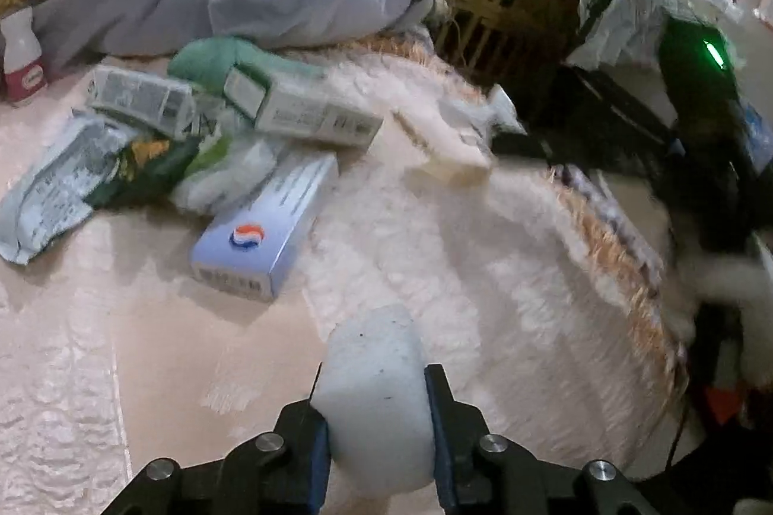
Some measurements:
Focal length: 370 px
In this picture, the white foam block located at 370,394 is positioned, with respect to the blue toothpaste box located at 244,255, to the right.
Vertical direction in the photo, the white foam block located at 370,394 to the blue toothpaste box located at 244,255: up.
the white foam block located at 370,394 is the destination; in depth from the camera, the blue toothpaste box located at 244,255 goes closer
